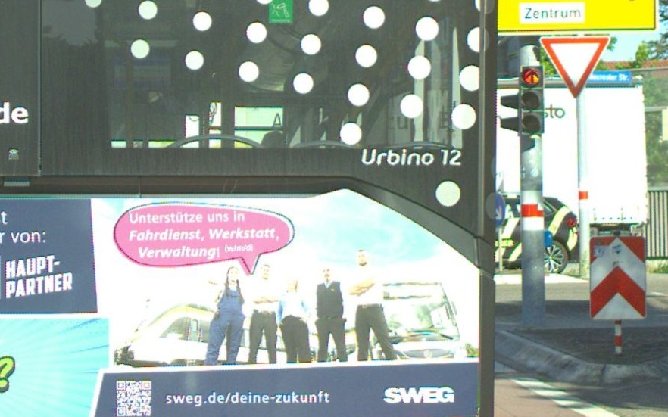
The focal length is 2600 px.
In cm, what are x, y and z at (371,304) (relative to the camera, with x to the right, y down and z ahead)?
(13, 33, 913)

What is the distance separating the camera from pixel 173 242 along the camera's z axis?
365 inches

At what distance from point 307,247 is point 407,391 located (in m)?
0.62

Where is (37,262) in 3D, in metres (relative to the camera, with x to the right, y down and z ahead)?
(-1.03, 0.19, 9.00)

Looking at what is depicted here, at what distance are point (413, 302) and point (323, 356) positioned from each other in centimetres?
37

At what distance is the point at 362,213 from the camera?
358 inches

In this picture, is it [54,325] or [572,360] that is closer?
[54,325]

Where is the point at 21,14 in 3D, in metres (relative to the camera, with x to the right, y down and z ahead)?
(-1.09, -0.67, 9.03)

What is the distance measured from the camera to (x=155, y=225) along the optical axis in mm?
9433

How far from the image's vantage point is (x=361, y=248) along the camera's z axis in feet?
29.7

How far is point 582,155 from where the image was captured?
52.9 meters

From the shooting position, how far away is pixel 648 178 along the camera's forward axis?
5308 centimetres

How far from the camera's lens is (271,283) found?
9058 millimetres

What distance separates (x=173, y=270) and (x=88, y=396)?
0.69 m

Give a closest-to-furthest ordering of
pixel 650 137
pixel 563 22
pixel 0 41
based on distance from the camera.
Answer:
pixel 0 41, pixel 563 22, pixel 650 137

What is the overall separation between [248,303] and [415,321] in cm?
59

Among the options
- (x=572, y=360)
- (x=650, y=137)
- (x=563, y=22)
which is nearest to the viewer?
(x=572, y=360)

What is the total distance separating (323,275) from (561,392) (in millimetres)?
12638

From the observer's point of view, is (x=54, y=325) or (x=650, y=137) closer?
(x=54, y=325)

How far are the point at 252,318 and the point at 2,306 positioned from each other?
0.87m

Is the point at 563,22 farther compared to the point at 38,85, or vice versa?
the point at 563,22

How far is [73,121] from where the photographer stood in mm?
9006

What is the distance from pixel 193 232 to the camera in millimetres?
9148
